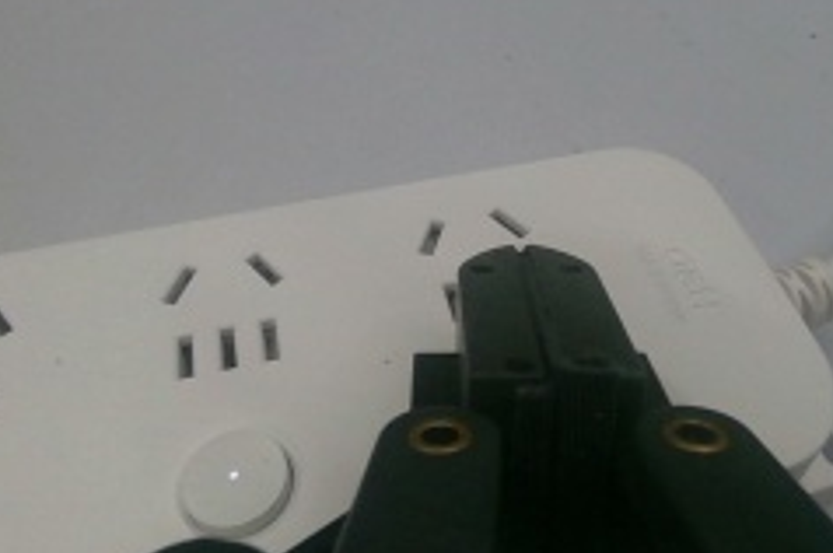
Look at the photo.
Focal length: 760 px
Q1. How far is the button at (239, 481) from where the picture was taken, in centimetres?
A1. 10.0 centimetres.

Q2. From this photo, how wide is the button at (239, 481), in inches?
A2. 0.6 inches.

